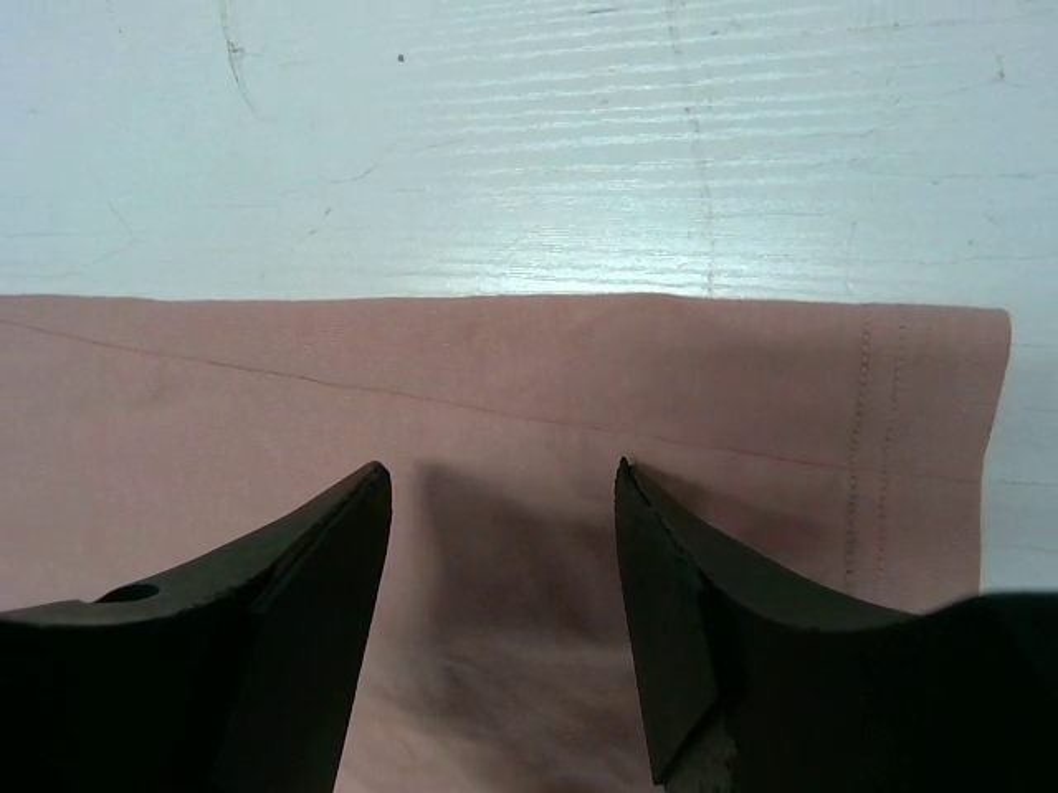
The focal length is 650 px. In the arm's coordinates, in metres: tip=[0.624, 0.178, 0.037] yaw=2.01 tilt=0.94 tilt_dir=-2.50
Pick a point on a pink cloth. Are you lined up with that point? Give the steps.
Pink cloth: at (820, 430)
Where the gripper would land, going straight down: (518, 474)
Gap right in the picture: about 0.070 m
Gap up in the picture: about 0.012 m
Picture right, in the arm's axes = (cos(yaw), sin(yaw)) = (cos(2.01), sin(2.01)) = (-0.425, 0.905)
Picture up, in the arm's axes = (-sin(yaw), cos(yaw)) = (-0.905, -0.425)
Move = gap right * picture right + gap up * picture up = 0.070 * (-0.425, 0.905) + 0.012 * (-0.905, -0.425) = (-0.041, 0.058) m
Goal = tip + move = (0.624, 0.178) + (-0.041, 0.058) = (0.583, 0.236) m
Distance to move = sqrt((-0.041)^2 + 0.058^2) = 0.071 m
Lined up (within 0.02 m)? 0.071 >= 0.02, so no
